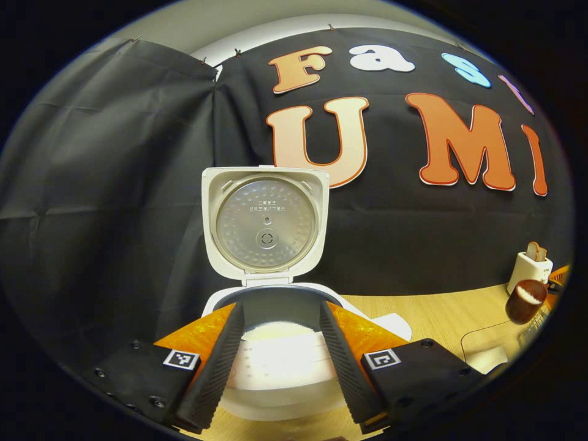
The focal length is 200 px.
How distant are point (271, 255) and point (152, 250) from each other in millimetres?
409

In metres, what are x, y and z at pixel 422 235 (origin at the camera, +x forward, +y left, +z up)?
(0.445, -0.346, -0.043)

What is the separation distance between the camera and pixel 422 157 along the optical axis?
1.272ft

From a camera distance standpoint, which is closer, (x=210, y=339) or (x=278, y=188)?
(x=210, y=339)

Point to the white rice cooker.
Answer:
[280, 380]

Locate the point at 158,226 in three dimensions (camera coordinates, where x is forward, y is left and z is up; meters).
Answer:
(0.521, 0.431, -0.021)

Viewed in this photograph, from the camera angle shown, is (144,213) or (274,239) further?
(144,213)

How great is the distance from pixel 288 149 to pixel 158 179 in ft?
1.436

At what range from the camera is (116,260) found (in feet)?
1.245

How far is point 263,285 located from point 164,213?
0.437m

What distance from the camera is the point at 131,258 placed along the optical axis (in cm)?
42.5

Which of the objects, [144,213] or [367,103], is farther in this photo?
[144,213]

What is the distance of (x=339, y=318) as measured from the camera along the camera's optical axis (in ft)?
0.380

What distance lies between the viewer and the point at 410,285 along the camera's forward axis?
495 millimetres

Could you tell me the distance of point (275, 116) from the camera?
22.39 inches

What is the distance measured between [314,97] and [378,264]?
1.956 ft

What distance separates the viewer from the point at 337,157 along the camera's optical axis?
1.599ft

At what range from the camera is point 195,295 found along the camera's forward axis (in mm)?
575
